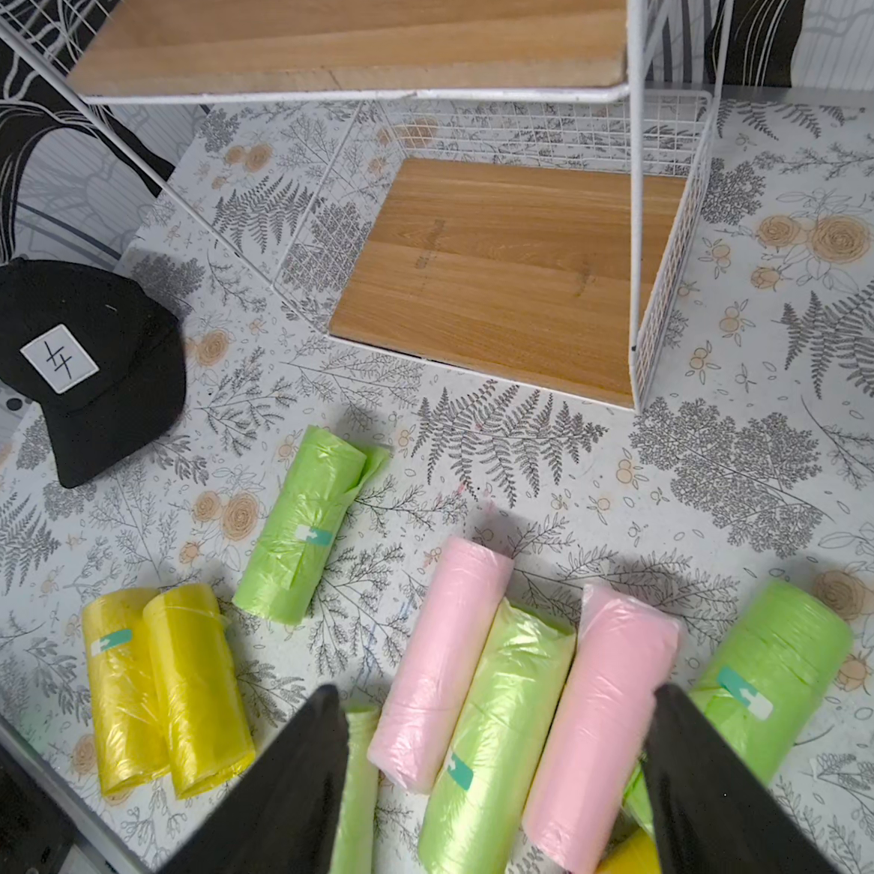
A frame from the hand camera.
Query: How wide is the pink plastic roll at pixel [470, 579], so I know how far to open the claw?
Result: 1.8 inches.
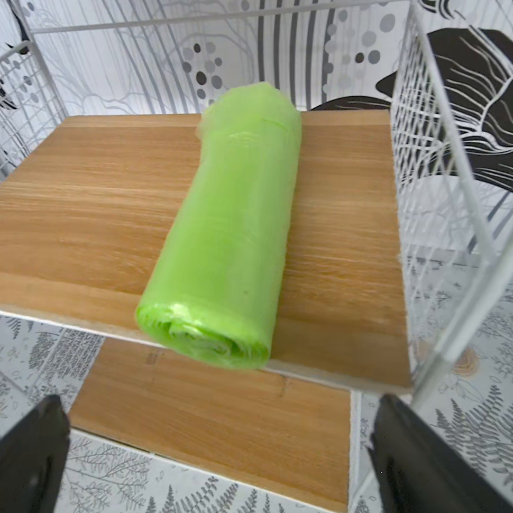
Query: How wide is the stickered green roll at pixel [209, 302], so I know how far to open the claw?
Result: 2.0 inches.
